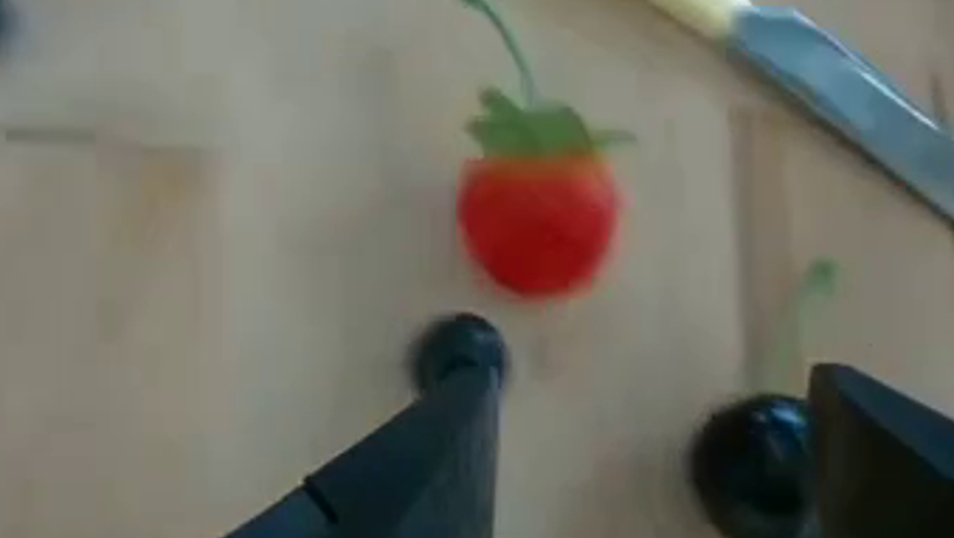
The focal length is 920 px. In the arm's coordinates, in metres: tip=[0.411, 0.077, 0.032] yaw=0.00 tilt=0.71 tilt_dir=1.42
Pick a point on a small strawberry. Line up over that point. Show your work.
Small strawberry: pixel (538, 218)
Spot straight below the gripper: (616, 455)
Error right in the picture ≈ -0.015 m
Error up in the picture ≈ 0.033 m
Picture right, in the arm's axes = (cos(yaw), sin(yaw)) = (cos(0.00), sin(0.00)) = (1.000, 0.000)
Picture up, in the arm's axes = (-sin(yaw), cos(yaw)) = (0.000, 1.000)
Move = error right × picture right + error up × picture up = -0.015 × (1.000, 0.000) + 0.033 × (0.000, 1.000) = (-0.015, 0.033) m
Target = tip + move = (0.411, 0.077) + (-0.015, 0.033) = (0.396, 0.110) m
Length of the move = √((-0.015)² + 0.033²) = 0.036 m
Lined up to begin with (within 0.02 m)? 0.036 ≥ 0.02, so no
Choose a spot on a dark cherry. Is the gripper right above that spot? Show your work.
Dark cherry: pixel (755, 463)
Spot straight below the gripper: (616, 455)
Error right in the picture ≈ 0.017 m
Error up in the picture ≈ -0.002 m
Picture right, in the arm's axes = (cos(yaw), sin(yaw)) = (cos(0.00), sin(0.00)) = (1.000, 0.000)
Picture up, in the arm's axes = (-sin(yaw), cos(yaw)) = (0.000, 1.000)
Move = error right × picture right + error up × picture up = 0.017 × (1.000, 0.000) + (-0.002) × (0.000, 1.000) = (0.017, -0.002) m
Target = tip + move = (0.411, 0.077) + (0.017, -0.002) = (0.428, 0.075) m
Length of the move = √(0.017² + (-0.002)²) = 0.017 m
Lined up (within 0.02 m)? 0.017 < 0.02, so yes
